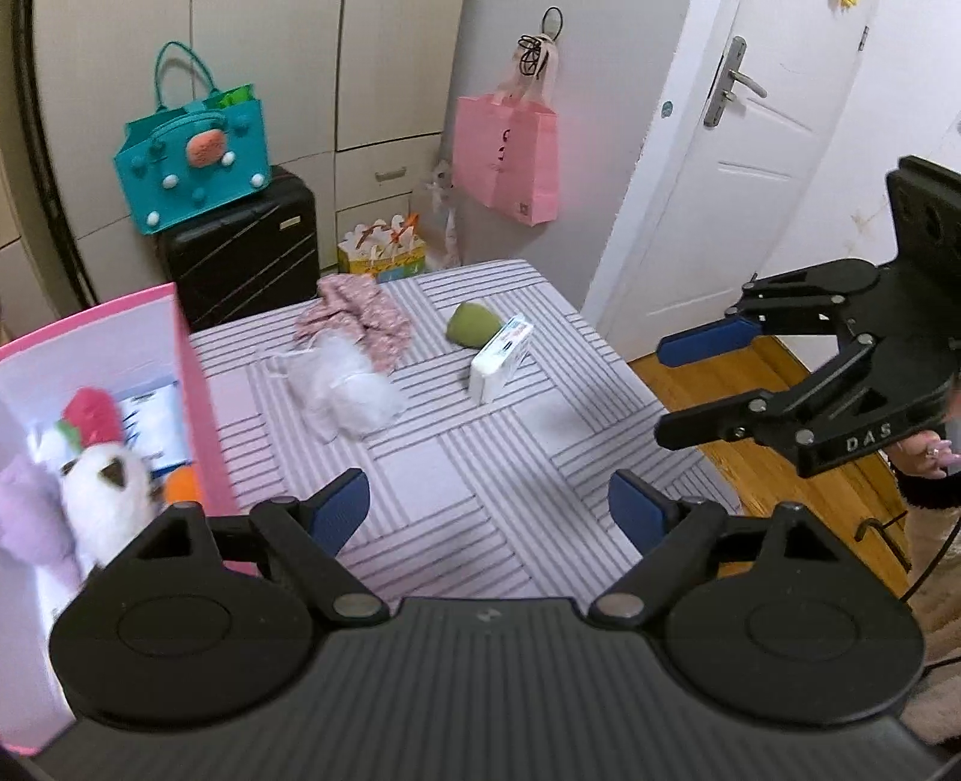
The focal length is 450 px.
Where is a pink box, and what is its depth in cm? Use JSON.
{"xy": [121, 345], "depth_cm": 26.3}
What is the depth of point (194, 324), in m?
0.82
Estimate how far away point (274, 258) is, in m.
0.87
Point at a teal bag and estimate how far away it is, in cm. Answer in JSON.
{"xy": [185, 161], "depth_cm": 61.5}
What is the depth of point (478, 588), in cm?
28.0
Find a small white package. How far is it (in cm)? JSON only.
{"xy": [495, 364], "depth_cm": 36.9}
